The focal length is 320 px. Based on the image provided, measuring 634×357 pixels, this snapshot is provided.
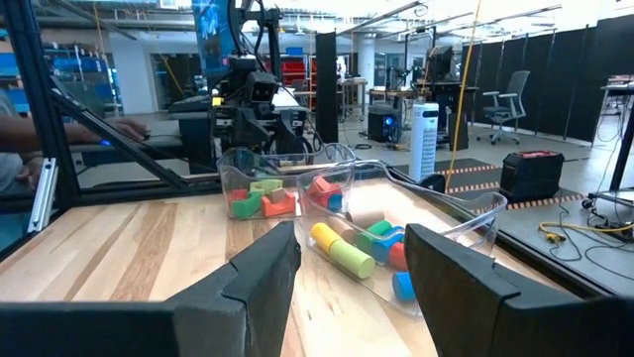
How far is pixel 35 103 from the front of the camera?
0.619 m

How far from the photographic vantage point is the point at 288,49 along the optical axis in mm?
4863

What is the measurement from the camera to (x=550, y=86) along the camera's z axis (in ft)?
15.789

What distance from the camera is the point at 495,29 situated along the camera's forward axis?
206.61 inches

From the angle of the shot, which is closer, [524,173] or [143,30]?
[524,173]

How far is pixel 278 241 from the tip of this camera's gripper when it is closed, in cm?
3.1

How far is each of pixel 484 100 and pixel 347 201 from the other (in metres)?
5.708

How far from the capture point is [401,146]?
4.938m

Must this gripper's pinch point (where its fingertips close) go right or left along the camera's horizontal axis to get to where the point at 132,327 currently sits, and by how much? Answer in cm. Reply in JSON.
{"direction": "left", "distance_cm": 3.2}

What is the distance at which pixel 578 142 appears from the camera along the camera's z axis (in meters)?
4.598

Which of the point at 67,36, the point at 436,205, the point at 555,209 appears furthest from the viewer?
the point at 67,36

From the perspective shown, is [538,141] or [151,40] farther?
[538,141]

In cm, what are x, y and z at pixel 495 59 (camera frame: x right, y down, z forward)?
(286.7, -199.7, 532.0)

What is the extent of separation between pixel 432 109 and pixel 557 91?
12.460ft

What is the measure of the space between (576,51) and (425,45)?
6.833 feet

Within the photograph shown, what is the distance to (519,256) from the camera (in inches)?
17.81

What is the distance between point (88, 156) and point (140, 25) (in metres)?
4.281

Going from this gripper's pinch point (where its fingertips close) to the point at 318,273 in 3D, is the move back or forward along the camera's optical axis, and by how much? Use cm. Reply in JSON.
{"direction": "forward", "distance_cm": 31.6}

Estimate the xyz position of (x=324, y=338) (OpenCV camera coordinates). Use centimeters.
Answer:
(0.1, 15.8, 31.8)

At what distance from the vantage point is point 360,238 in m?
0.449

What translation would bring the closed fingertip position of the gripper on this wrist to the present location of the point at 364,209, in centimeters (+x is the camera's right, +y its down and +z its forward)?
(6.1, 3.5, 45.7)

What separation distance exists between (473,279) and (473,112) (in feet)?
20.666

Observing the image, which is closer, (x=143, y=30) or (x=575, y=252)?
(x=575, y=252)

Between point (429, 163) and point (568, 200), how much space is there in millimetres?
1654

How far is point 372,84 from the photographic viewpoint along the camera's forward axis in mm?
5309

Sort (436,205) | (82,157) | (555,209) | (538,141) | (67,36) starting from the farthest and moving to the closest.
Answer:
(538,141) > (67,36) > (555,209) > (82,157) > (436,205)

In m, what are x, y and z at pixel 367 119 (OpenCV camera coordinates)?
(0.712, -0.970, 5.253)
